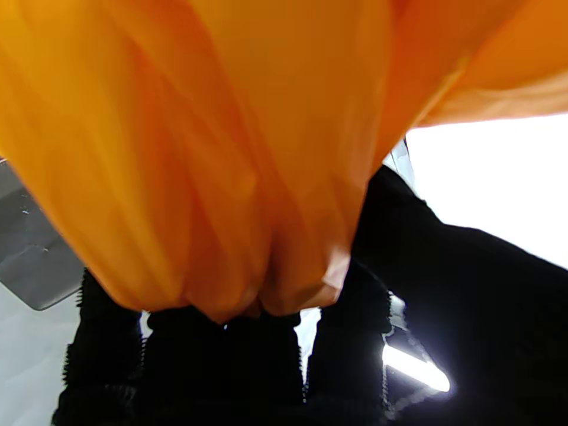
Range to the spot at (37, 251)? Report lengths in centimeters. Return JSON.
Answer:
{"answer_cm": 45.0}
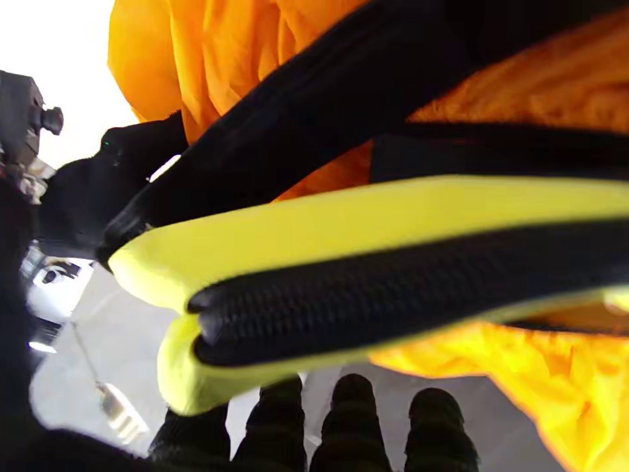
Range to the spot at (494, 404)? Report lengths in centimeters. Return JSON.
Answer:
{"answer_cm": 45.7}
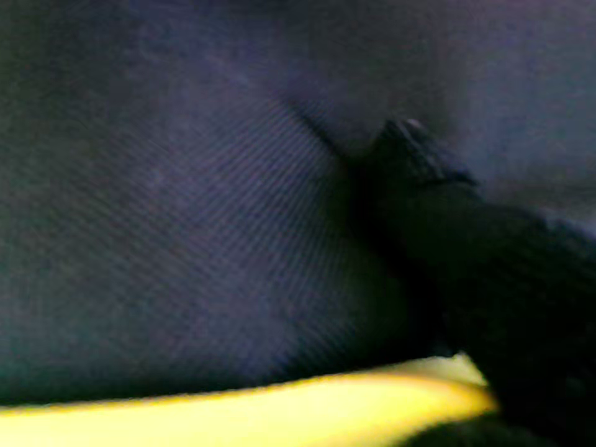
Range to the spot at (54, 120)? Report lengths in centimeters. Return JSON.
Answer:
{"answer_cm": 7.7}
